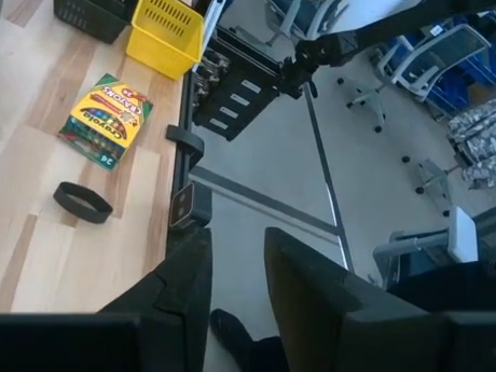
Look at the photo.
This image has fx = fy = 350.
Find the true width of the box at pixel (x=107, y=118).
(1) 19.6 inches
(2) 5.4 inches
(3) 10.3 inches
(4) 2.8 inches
4
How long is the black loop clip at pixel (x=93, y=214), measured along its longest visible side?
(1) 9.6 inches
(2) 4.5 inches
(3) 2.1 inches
3
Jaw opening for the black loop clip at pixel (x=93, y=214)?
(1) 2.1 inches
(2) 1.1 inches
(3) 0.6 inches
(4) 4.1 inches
2
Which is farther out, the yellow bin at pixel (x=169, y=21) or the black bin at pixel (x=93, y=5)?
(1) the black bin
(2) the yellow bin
2
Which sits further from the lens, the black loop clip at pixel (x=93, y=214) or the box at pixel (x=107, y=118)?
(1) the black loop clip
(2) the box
2
